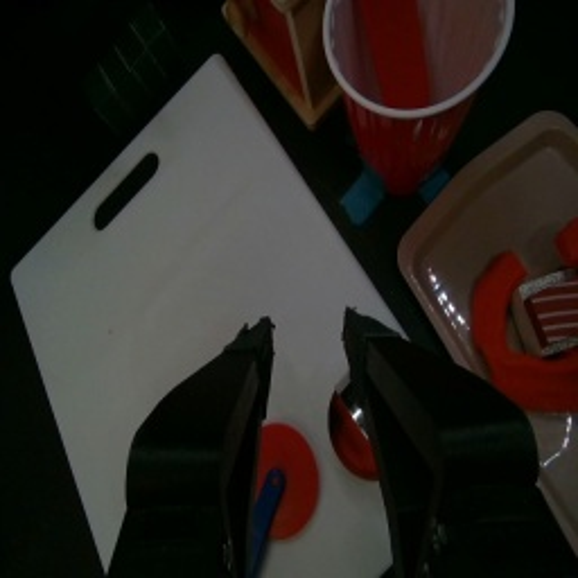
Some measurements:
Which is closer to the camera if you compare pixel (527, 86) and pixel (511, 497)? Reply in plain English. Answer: Pixel (511, 497) is nearer.
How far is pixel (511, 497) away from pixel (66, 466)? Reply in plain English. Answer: Somewhere around 13.5 in.
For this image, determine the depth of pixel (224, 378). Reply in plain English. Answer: Depth: 3.7 in.
